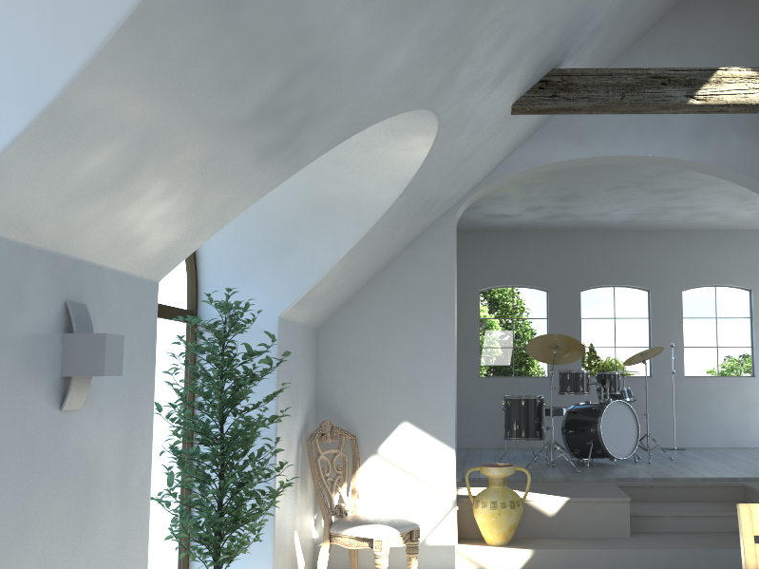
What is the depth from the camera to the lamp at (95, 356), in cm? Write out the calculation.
Edges: (83, 303), (79, 409)
True size across the view ≈ 32.2 cm
Apparent size = √((83 - 79)² + (409 - 303)²) = 106 px
Focal length ≈ 840 px
Depth = focal length · true size / apparent size = 840 · 32.2 / 106 = 255.2 cm
